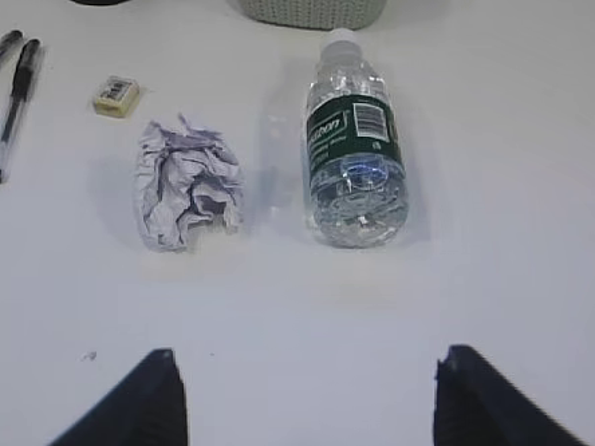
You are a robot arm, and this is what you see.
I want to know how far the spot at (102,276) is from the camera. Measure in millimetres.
402
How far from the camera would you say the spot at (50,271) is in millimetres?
404
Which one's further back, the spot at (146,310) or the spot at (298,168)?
spot at (298,168)
